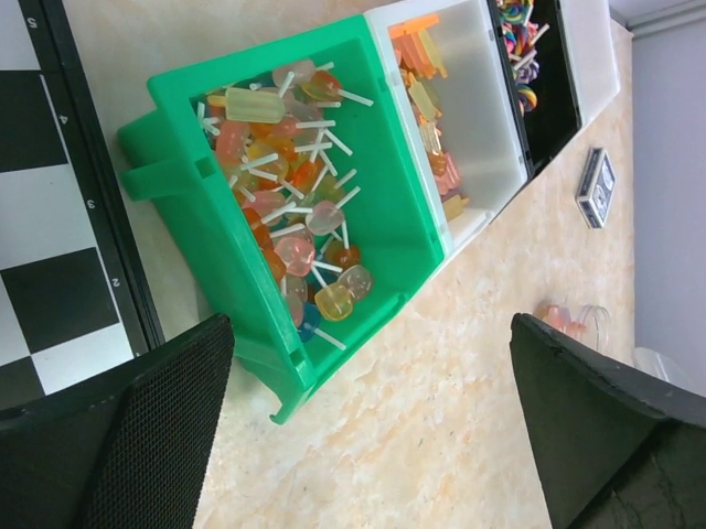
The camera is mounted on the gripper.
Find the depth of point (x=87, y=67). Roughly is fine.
9 inches
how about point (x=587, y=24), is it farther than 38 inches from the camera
no
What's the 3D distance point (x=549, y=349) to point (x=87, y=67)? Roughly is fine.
9 inches
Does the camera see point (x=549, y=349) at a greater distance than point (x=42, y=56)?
no
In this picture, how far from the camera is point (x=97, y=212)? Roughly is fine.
8 inches
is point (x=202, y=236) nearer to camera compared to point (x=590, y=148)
yes
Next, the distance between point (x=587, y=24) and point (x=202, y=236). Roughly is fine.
16 inches
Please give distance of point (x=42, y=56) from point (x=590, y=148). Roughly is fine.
25 inches
